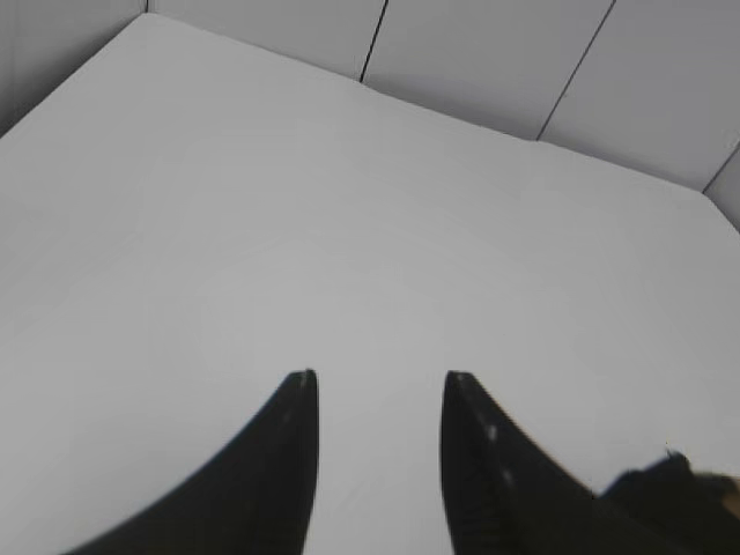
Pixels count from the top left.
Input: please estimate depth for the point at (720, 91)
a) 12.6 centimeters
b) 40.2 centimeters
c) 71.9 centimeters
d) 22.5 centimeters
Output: c) 71.9 centimeters
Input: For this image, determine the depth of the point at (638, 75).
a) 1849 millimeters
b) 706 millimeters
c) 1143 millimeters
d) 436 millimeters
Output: b) 706 millimeters
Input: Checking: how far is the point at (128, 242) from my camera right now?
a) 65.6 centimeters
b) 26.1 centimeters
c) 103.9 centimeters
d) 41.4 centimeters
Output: d) 41.4 centimeters
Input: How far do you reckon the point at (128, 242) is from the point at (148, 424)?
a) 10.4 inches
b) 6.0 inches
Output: b) 6.0 inches
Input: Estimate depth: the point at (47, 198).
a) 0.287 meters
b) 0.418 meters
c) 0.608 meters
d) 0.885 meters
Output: b) 0.418 meters
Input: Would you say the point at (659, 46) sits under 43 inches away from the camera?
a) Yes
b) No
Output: a) Yes
